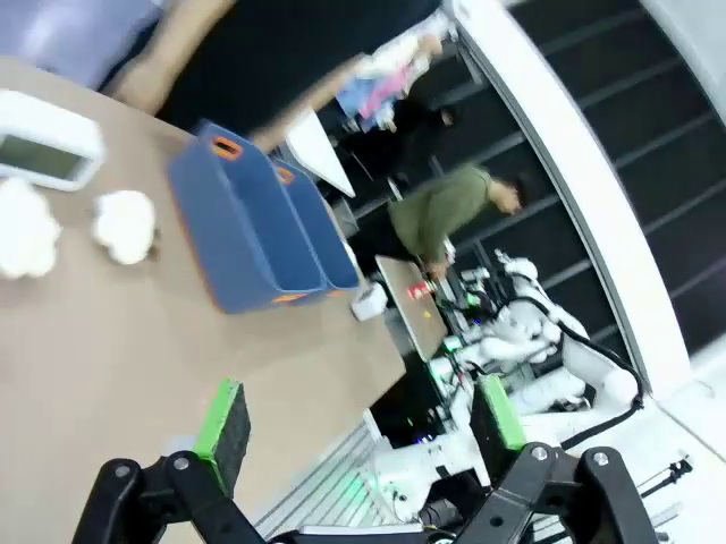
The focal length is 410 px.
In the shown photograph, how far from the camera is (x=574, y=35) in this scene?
326.7 centimetres

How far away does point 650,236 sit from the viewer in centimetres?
320.4

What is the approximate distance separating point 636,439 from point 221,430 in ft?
13.82

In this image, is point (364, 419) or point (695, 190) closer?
point (364, 419)

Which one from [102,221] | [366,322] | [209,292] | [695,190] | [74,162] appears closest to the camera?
[74,162]

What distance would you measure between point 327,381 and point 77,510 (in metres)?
0.53

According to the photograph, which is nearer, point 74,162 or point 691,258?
point 74,162

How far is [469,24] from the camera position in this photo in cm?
355.2

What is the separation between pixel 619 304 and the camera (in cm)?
335.2

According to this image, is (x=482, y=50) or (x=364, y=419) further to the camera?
(x=482, y=50)

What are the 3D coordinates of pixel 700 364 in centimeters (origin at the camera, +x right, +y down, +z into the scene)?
(337.5, 86.3, 304.8)

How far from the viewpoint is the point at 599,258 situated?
3403mm

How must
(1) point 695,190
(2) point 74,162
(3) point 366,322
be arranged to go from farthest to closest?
1. (1) point 695,190
2. (3) point 366,322
3. (2) point 74,162

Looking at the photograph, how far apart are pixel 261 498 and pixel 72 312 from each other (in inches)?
11.70

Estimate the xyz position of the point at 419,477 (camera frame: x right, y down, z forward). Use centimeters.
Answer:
(14.5, 51.1, 96.3)

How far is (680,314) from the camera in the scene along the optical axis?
3124mm

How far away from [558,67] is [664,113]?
1191mm

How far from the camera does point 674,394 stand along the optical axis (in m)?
3.17

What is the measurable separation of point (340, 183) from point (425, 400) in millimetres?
1166

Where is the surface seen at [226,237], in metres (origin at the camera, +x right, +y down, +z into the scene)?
(-0.177, -0.053, 0.514)

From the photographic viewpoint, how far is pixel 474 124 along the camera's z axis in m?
3.71

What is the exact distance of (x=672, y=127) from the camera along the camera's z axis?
3054mm

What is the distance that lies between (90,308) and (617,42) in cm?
470.2
